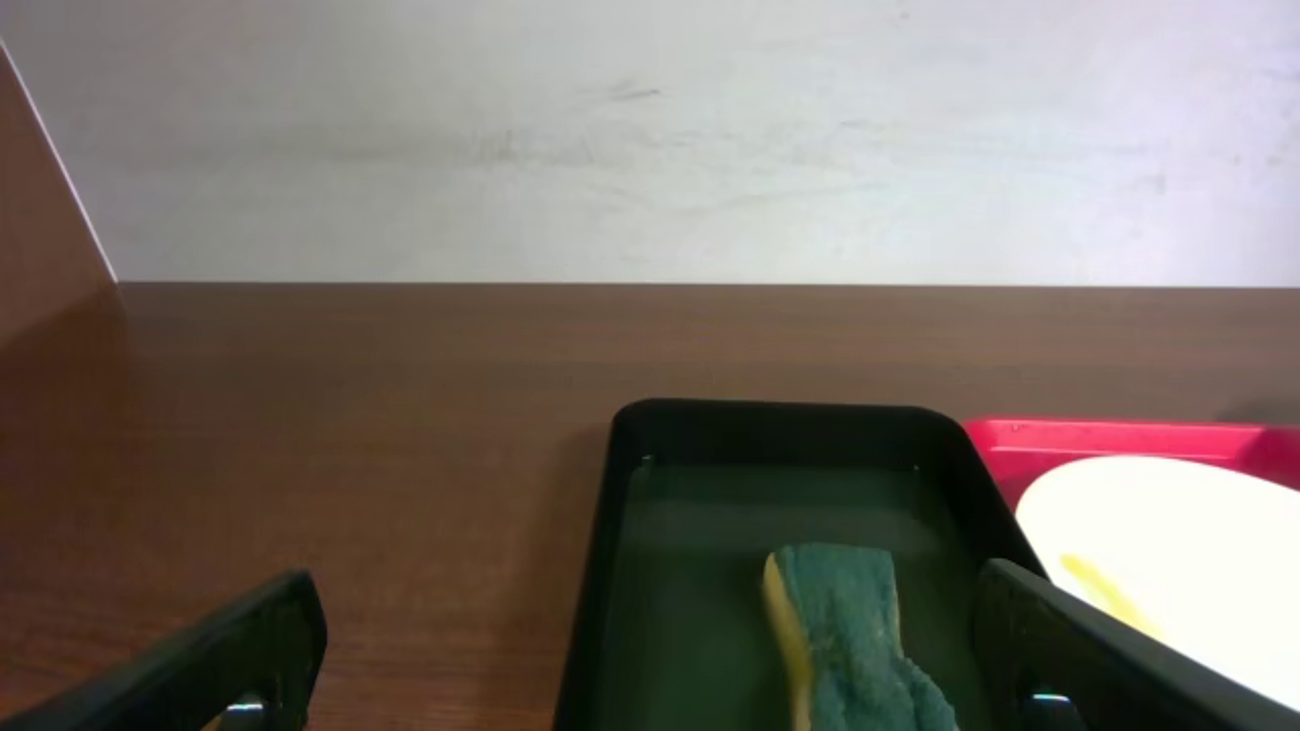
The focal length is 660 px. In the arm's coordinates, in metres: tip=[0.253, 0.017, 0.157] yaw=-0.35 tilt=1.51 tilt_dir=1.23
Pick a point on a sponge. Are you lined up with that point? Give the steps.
Sponge: at (860, 689)
Where the gripper would land if it went straight down: below the picture
Gap right in the picture ≈ 0.072 m
Gap up in the picture ≈ 0.079 m
Picture right, in the arm's axes = (cos(yaw), sin(yaw)) = (cos(-0.35), sin(-0.35)) = (0.939, -0.343)
Picture up, in the arm's axes = (-sin(yaw), cos(yaw)) = (0.343, 0.939)
Move = gap right * picture right + gap up * picture up = 0.072 * (0.939, -0.343) + 0.079 * (0.343, 0.939) = (0.095, 0.049) m
Goal = tip + move = (0.253, 0.017) + (0.095, 0.049) = (0.348, 0.066) m
Length of the move = sqrt(0.095^2 + 0.049^2) = 0.107 m
Lined up (within 0.02 m)? 0.107 >= 0.02, so no
